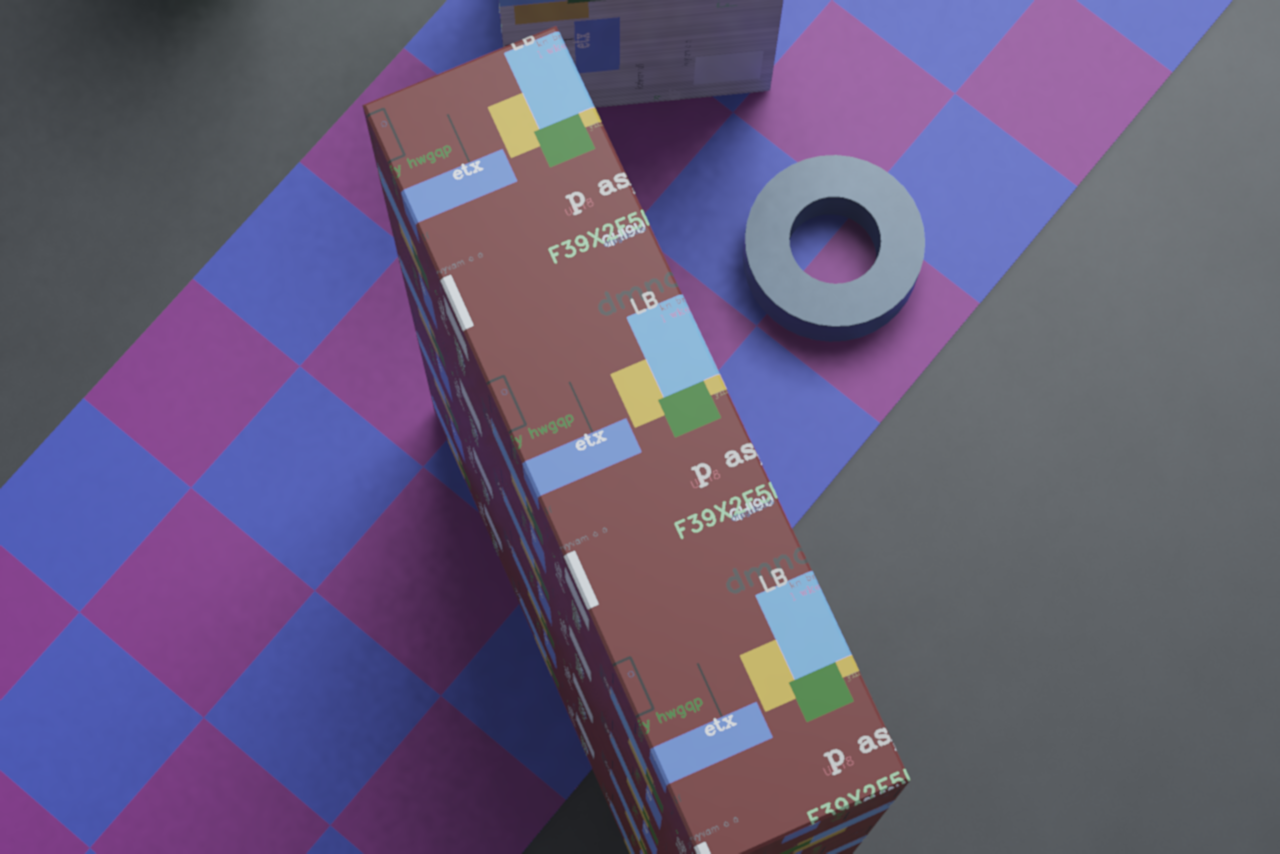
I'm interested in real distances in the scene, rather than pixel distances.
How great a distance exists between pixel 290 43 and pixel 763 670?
43.0 cm

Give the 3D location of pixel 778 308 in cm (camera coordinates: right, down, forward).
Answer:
(4.8, -4.1, 95.7)

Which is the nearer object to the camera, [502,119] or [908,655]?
[502,119]

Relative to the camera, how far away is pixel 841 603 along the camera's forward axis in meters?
0.95

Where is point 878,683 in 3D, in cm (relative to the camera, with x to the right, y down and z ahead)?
(8.1, 8.7, 94.1)

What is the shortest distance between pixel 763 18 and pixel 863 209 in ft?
0.26

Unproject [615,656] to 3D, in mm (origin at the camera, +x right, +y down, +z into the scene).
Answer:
(-6, 54, 649)

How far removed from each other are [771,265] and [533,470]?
31.3cm

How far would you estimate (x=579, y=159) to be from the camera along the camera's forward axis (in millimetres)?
680

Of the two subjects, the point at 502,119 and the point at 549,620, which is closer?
the point at 502,119

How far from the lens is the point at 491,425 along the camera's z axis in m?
0.71

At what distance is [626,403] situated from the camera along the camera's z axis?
0.67 m

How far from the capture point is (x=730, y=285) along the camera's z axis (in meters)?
0.97

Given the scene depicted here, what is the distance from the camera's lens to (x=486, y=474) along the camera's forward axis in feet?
2.69

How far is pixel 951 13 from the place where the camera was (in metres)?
1.00

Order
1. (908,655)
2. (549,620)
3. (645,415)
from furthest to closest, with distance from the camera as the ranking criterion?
1. (908,655)
2. (549,620)
3. (645,415)

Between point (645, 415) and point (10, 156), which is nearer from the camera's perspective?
point (645, 415)

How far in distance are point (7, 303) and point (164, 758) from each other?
0.564 feet

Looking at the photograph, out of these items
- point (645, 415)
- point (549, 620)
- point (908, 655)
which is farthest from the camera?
point (908, 655)

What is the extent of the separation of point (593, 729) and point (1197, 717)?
0.755 ft

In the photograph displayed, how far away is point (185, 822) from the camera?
925 mm

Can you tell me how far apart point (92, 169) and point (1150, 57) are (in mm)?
381

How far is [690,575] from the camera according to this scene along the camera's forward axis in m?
0.65
